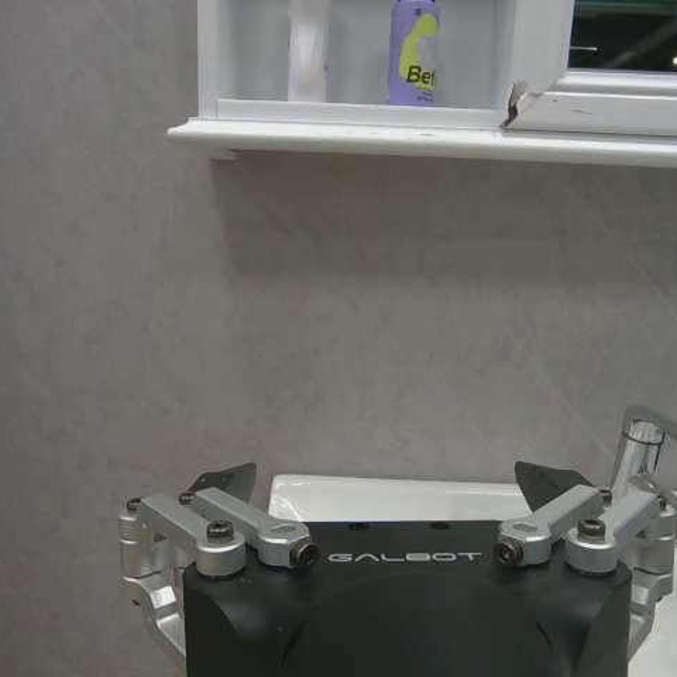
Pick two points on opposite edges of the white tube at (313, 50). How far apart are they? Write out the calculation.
True span: about 3.4 cm
Opposite edges: (290, 50), (327, 51)
Span in the image = sqrt((327 - 290)^2 + (51 - 50)^2) = 37 px
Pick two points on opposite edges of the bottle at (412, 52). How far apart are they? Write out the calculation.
True span: about 4.1 cm
Opposite edges: (391, 51), (436, 54)
Span in the image = sqrt((436 - 391)^2 + (54 - 51)^2) = 45 px
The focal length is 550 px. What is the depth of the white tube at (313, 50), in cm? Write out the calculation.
Depth = focal length * true span / span in the image = 550 * 3.4 / 37 = 50.5 cm
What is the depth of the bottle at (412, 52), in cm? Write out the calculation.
Depth = focal length * true span / span in the image = 550 * 4.1 / 45 = 50.1 cm
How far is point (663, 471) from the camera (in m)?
0.66
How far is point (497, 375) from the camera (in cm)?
63.8
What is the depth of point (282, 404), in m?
0.65
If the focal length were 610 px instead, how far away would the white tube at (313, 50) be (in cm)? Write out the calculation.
Depth = focal length * true span / span in the image = 610 * 3.4 / 37 = 56.1 cm
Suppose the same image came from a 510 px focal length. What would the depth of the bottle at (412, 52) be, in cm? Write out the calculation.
Depth = focal length * true span / span in the image = 510 * 4.1 / 45 = 46.5 cm
